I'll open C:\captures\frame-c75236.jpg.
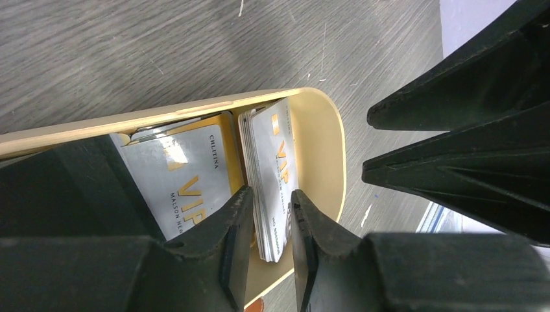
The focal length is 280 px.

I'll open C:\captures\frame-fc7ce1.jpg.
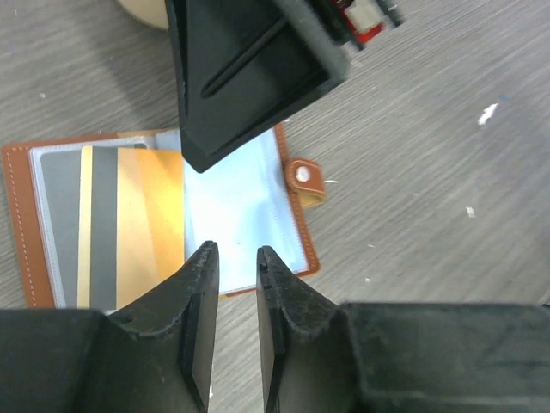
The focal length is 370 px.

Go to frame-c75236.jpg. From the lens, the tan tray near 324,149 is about 188 millimetres away.
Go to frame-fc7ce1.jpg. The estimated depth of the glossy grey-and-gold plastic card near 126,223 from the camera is 188 millimetres.
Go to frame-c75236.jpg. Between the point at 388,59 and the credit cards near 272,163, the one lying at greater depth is the point at 388,59.
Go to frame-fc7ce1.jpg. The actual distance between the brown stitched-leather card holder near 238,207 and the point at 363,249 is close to 95 millimetres.
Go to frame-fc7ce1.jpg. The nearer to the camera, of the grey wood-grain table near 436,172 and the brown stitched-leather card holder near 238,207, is the brown stitched-leather card holder.
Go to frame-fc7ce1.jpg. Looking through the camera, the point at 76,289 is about 175 millimetres away.
